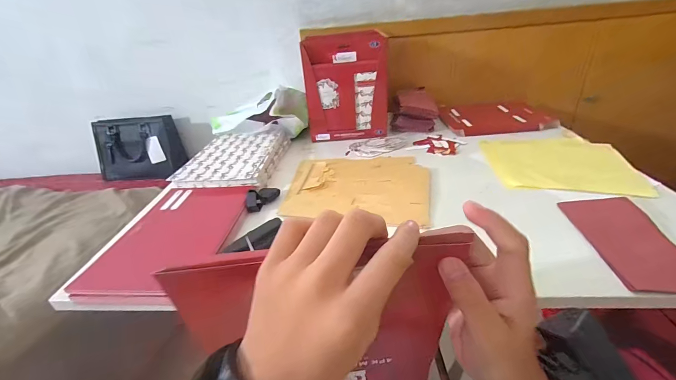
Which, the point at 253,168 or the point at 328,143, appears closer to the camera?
the point at 253,168

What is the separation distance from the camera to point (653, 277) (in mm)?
382

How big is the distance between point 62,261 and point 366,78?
77.3cm

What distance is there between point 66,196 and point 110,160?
0.577 feet

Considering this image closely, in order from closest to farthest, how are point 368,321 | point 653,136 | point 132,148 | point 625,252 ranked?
point 368,321 → point 625,252 → point 132,148 → point 653,136

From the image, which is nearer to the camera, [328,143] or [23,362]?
[23,362]

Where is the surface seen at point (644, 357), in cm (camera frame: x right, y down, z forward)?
(50.9, 27.9, 50.6)

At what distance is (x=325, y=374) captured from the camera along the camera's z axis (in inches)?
5.79

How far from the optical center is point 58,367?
1.784ft

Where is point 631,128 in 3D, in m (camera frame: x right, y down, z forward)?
(1.116, -0.235, 1.157)

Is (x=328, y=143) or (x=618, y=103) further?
(x=618, y=103)

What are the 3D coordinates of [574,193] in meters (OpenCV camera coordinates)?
(0.400, 0.005, 0.515)

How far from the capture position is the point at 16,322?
514 millimetres

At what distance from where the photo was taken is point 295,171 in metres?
0.672

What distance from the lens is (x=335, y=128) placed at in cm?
80.2

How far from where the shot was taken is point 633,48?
1.028 meters

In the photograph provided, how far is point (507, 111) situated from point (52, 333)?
114.3cm

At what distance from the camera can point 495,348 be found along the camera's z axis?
18.2 cm

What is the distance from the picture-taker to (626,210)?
0.452 m

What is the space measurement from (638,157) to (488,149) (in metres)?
0.934

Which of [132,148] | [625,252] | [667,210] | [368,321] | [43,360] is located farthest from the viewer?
[132,148]

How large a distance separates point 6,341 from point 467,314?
2.342 feet

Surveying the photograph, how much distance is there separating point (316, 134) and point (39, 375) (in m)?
0.710
